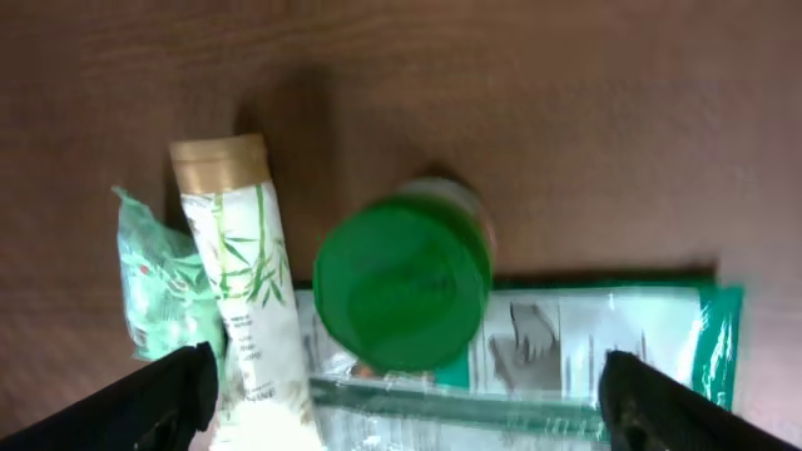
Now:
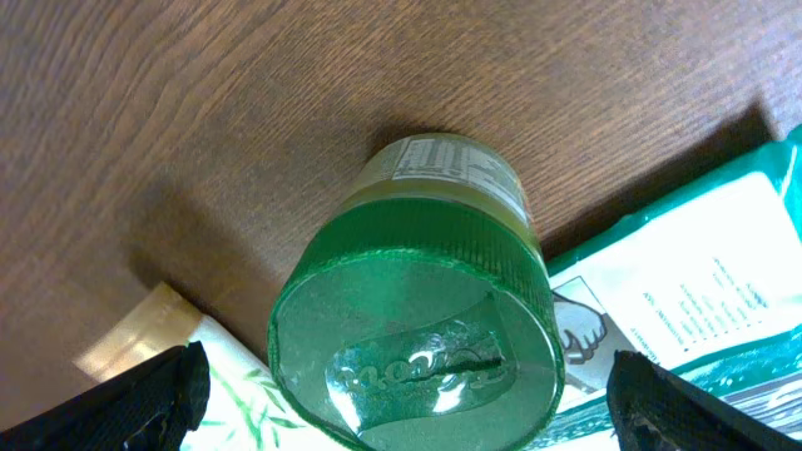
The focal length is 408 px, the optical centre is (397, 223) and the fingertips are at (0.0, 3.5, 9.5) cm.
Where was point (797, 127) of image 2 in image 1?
[730, 284]
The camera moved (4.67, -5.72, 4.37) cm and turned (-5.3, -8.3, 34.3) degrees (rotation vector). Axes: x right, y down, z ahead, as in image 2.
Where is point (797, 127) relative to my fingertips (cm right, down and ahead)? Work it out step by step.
Match in image 1: (730, 284)
Lens distortion: small
Corrected for the turn = (730, 284) rotated by (5.3, 8.3, -34.3) degrees = (805, 6)
Parallax in y = 6 - 127 = -121 px
Pixels from centre = 6 - 223 = -217 px
Depth = (focal length × move down - pixels from centre × move ahead) / parallax = (408 × (-5.72) - (-217) × 4.37) / (-121) = (-2333.76 - (-948.29)) / (-121) = -1385.47 / (-121) = 11.5 cm
Right of the camera = (x - centre x) × depth / focal length = (797 - 397) × 11.5 / 408 = 11.3 cm
Down from the camera = (y - centre y) × depth / focal length = (127 - 223) × 11.5 / 408 = -2.7 cm
From the fingertips = (right, down, depth) - fingertips = (11.3, -2.7, 11.5) - (0.0, 3.5, 9.5) = (11.3, -6.2, 2.0) cm
Would the fingertips close on that exact spot? no
